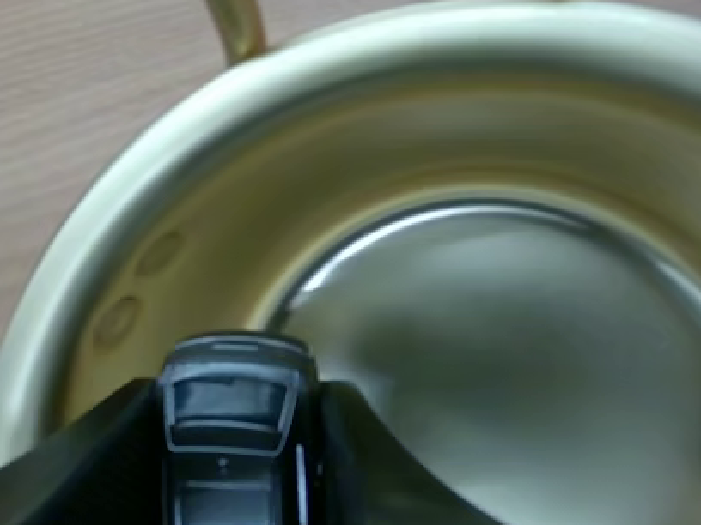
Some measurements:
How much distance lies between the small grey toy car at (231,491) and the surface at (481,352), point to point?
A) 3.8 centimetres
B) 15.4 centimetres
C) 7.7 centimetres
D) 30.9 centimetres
C

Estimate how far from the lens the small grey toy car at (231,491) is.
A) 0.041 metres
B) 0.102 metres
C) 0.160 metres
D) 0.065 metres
B

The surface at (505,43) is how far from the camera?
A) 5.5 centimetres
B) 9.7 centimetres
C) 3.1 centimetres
B

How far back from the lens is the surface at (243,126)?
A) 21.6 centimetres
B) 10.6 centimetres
B

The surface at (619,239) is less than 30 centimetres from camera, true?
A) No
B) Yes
B

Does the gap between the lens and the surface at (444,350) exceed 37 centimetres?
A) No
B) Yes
A

